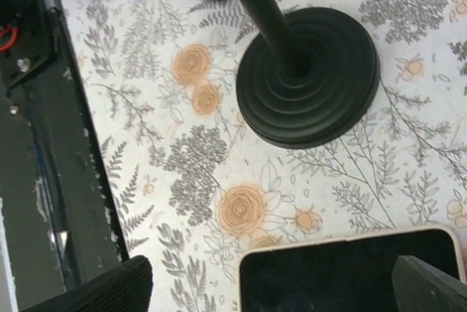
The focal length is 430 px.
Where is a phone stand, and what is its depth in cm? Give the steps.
Position in the image: (307, 73)
Edge pixels: (240, 62), (373, 46)
Apparent size = √((373 − 240)² + (62 − 46)²) = 134 px
Actual size ≈ 10.4 cm
Distance from the camera = focal length × actual size / apparent size = 430 × 10.4 / 134 = 33.4 cm
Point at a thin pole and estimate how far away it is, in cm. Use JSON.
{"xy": [255, 5], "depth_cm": 24.2}
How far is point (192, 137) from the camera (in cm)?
36.4
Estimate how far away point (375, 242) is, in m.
0.28
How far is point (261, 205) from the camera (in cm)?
32.8
